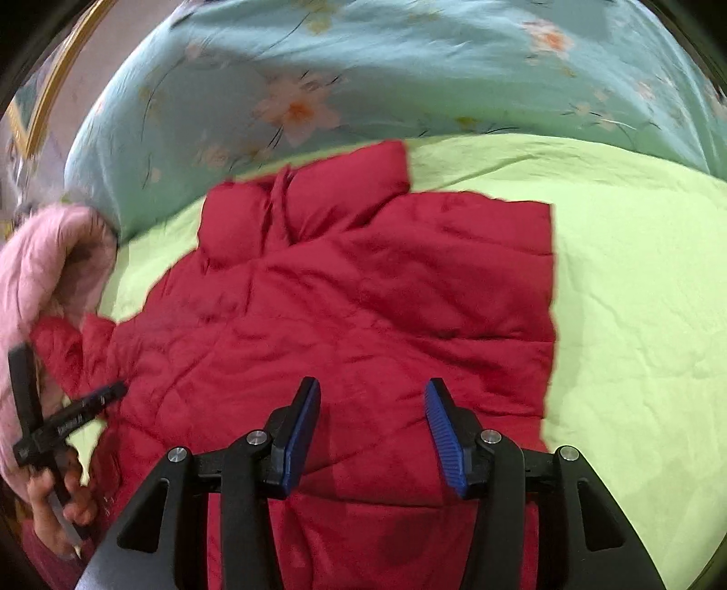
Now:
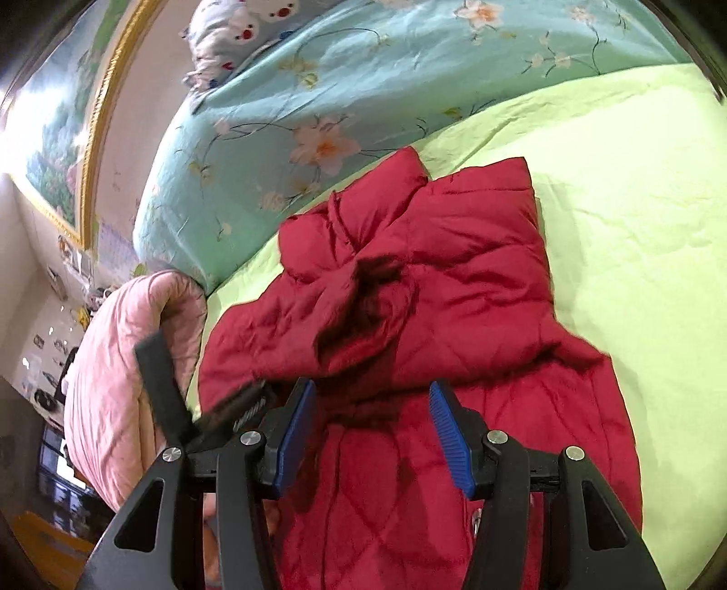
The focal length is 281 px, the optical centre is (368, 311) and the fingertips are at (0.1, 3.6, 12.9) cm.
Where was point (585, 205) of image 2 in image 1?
[600, 292]
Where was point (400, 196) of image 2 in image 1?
[371, 199]
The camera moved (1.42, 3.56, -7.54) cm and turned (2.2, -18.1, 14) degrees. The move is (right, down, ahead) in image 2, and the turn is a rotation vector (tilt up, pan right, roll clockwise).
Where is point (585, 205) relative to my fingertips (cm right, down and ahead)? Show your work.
In image 1: (600, 292)
Lens distortion: large, but it mostly cancels out here
With the camera's turn undone = (600, 292) rotated by (-2.2, 18.1, -14) degrees = (789, 204)
Shift in x = 789 − 585 = 204 px
Pixels from centre = 789 − 368 = 421 px
Depth = (focal length × move right − pixels from centre × move ahead) / shift = (281 × 1.42 − 421 × (-7.54)) / 204 = (399.02 − (-3174.34)) / 204 = 3573.36 / 204 = 17.5 cm
Right of the camera ≈ 18.7 cm
Down from the camera ≈ -9.2 cm
From the fingertips = (right, down, depth) − fingertips = (18.7, -9.2, 17.5) − (0.1, 3.6, 12.9) = (18.6, -12.8, 4.6) cm
Between the fingers? no
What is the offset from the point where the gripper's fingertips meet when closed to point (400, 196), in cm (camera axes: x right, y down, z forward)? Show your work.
In image 1: (371, 199)
Lens distortion: too large to triangulate
Depth by eye ≈ 29.9 cm
Right of the camera ≈ 3.7 cm
Down from the camera ≈ -13.1 cm
From the fingertips = (right, down, depth) − fingertips = (3.7, -13.1, 29.9) − (0.1, 3.6, 12.9) = (3.6, -16.7, 17.0) cm
Between the fingers? no
